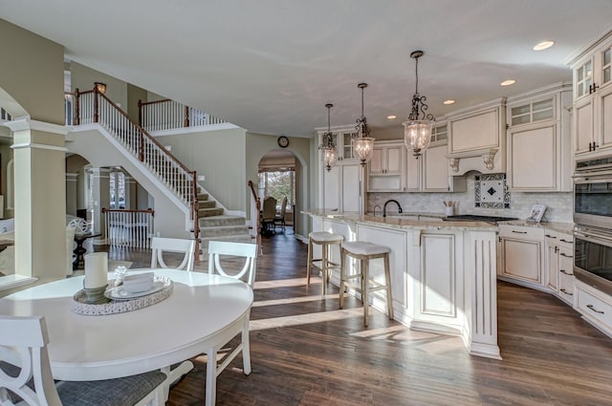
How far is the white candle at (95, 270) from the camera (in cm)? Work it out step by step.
Edge pixels: (95, 252), (94, 289)
Physical size ≈ 19.3 cm
Size in pixels = √((95 − 94)² + (289 − 252)²) = 37 px
Focal length ≈ 290 px
Depth = focal length × physical size / size in pixels = 290 × 19.3 / 37 = 151.3 cm
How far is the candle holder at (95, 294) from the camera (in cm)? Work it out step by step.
Edge pixels: (84, 301), (108, 298)
Physical size ≈ 12.7 cm
Size in pixels = √((108 − 84)² + (301 − 298)²) = 24 px
Depth = focal length × physical size / size in pixels = 290 × 12.7 / 24 = 153.5 cm
